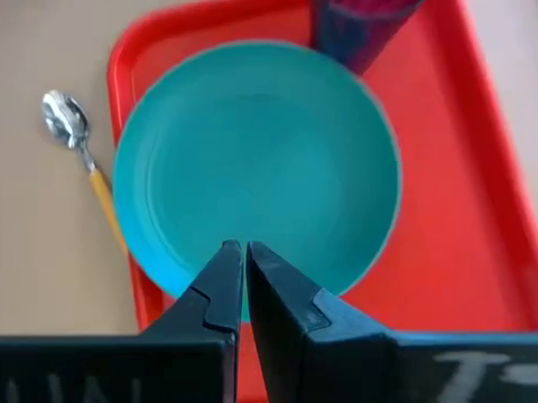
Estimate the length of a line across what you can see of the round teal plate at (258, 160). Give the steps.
Physical span ≈ 25.0 cm
Opposite edges: (115, 171), (400, 165)
Span in pixels = √((400 − 115)² + (171 − 165)²) = 285 px
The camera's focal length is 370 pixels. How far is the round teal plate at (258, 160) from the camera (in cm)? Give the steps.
Distance from the camera = focal length × physical span ÷ span in pixels = 370 × 25.0 ÷ 285 = 32.5 cm
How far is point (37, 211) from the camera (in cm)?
38.4
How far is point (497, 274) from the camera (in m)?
0.321
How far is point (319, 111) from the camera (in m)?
0.340
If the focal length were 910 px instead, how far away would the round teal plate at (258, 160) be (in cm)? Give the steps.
Distance from the camera = focal length × physical span ÷ span in pixels = 910 × 25.0 ÷ 285 = 79.8 cm
